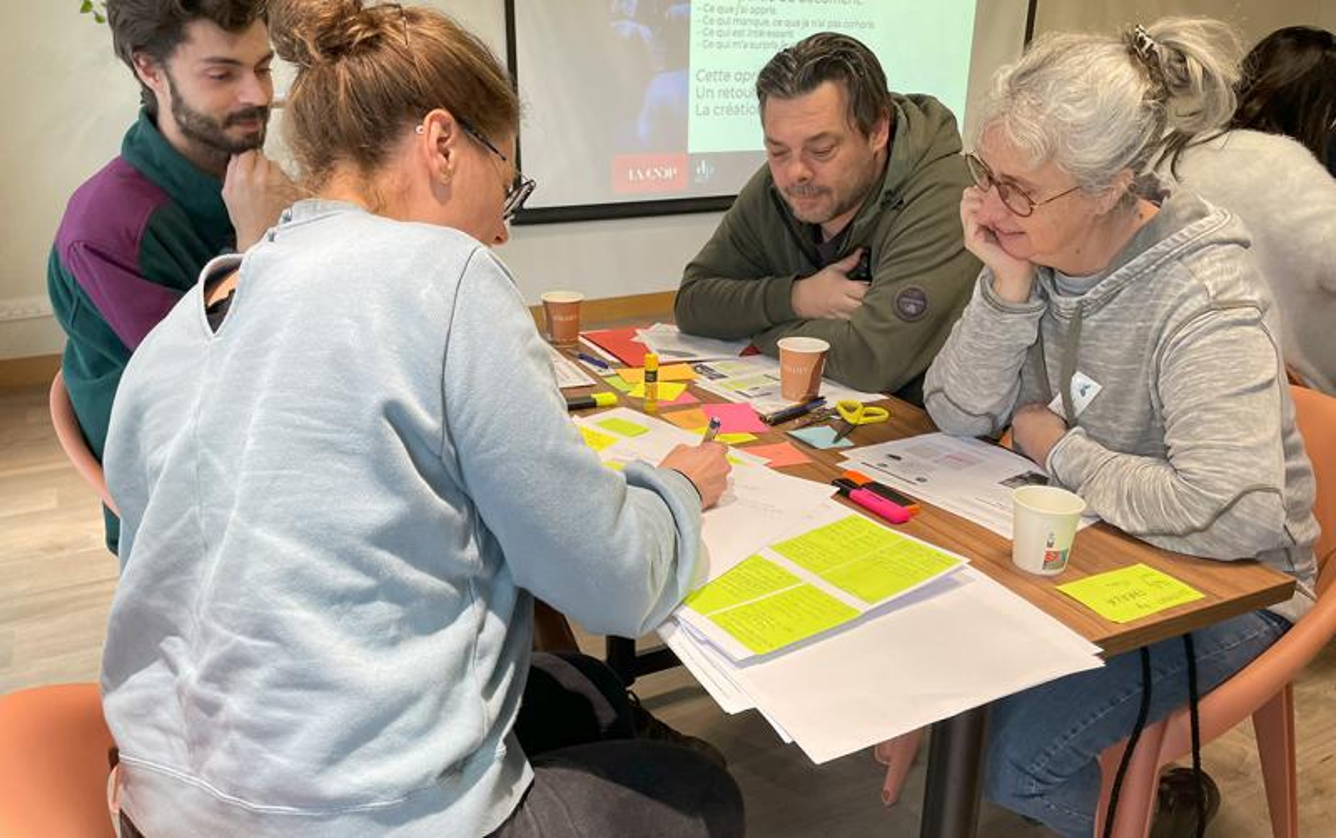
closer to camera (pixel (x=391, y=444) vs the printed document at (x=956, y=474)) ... pixel (x=391, y=444)
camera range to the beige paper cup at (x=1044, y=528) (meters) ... 1.26
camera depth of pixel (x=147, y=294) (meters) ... 1.68
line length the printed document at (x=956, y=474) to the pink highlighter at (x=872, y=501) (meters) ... 0.14
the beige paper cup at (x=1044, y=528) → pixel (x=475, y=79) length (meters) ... 0.66
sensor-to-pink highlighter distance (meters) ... 1.40
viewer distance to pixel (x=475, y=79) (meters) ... 1.23
